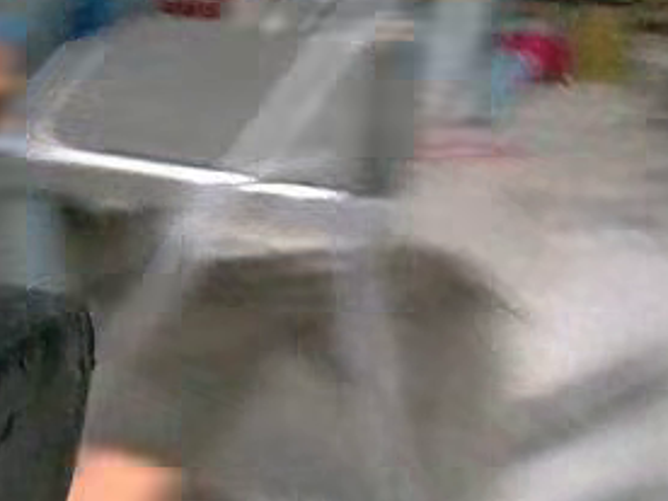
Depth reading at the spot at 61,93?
Roughly 1008 millimeters.
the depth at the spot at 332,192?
Roughly 882 millimeters.
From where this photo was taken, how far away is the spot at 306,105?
Roughly 827 millimeters.
